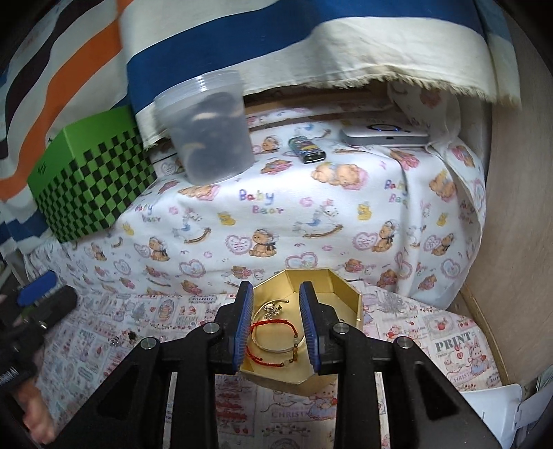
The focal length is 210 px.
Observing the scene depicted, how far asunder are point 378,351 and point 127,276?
0.345 meters

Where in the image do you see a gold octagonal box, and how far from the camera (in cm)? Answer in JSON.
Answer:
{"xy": [345, 286], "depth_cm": 18.5}

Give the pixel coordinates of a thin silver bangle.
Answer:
(272, 349)

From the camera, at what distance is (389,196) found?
17.9 centimetres

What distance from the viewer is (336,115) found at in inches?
9.45

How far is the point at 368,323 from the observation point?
195 millimetres

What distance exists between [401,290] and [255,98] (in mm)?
338

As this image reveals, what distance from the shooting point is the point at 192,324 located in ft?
0.762

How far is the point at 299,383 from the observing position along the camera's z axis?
11.8cm

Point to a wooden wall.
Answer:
(518, 207)

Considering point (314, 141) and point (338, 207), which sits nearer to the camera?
point (338, 207)

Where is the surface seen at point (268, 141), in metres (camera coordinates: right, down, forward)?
(-0.010, -0.116, 0.254)

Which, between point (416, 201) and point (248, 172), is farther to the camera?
point (248, 172)

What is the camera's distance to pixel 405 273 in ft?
0.665

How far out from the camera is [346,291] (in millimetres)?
189

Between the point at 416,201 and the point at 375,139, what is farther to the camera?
the point at 375,139

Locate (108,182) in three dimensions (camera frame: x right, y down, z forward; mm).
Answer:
(-199, -59, 188)

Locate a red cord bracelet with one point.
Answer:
[272,325]

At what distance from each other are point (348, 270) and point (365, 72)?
0.204 metres

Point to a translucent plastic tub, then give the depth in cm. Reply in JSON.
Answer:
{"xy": [207, 131], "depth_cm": 17.0}

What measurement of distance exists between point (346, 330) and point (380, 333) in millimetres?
149

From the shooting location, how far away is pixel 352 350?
63 mm

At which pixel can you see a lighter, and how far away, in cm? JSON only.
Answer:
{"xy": [307, 148], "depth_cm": 19.5}
